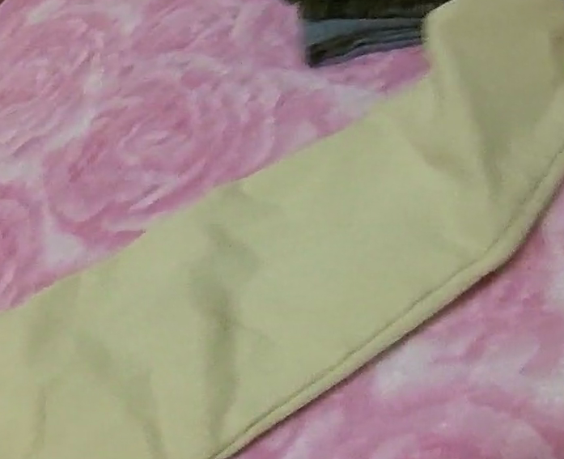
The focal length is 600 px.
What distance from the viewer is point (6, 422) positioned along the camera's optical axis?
264 millimetres

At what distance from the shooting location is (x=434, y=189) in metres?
0.250

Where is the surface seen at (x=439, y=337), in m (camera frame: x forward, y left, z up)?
(0.227, -0.062, -0.041)

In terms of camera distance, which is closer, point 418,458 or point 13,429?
point 418,458

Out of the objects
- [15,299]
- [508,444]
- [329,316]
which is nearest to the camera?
[508,444]

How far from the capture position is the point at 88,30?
39.9 cm

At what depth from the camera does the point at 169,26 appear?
1.214 ft

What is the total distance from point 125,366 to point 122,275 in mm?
47

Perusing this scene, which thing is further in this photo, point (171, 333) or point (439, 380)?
point (171, 333)

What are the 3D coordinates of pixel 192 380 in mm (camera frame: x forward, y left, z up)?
(245, 38, -63)

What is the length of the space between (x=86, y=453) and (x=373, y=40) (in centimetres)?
24.3

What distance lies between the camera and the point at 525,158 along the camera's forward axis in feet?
0.786

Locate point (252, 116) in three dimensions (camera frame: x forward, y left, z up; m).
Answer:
(0.310, 0.015, 0.059)

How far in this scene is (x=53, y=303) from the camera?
289 millimetres

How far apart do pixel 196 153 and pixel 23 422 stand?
16.1 centimetres

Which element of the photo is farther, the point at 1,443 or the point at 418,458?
the point at 1,443

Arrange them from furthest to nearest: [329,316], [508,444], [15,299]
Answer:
[15,299], [329,316], [508,444]

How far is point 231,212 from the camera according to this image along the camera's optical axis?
28.0 cm

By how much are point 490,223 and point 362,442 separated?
10.1 centimetres

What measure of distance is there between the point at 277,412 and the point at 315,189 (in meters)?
0.101

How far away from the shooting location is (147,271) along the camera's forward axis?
0.280 metres

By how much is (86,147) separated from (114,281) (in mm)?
101

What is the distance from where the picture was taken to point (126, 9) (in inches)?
15.56
